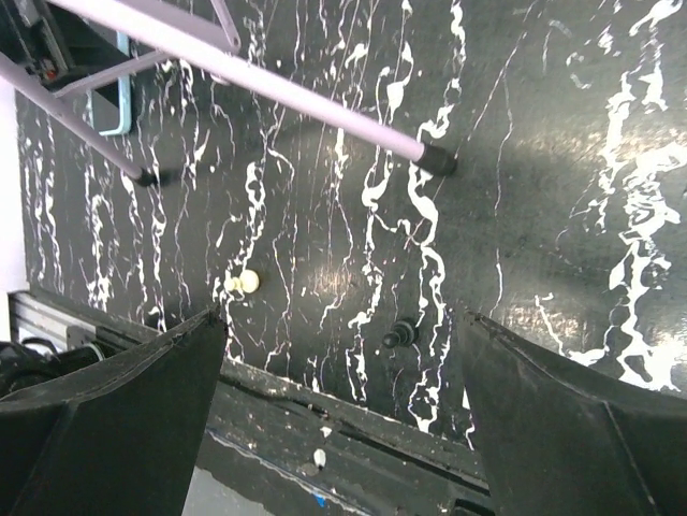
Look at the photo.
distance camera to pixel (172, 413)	104 mm.
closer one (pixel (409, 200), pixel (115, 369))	Pixel (115, 369).
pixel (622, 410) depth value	63 mm.
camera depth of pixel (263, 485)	434 mm.
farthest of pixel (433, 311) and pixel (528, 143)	Pixel (433, 311).
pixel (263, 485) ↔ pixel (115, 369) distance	403 mm.
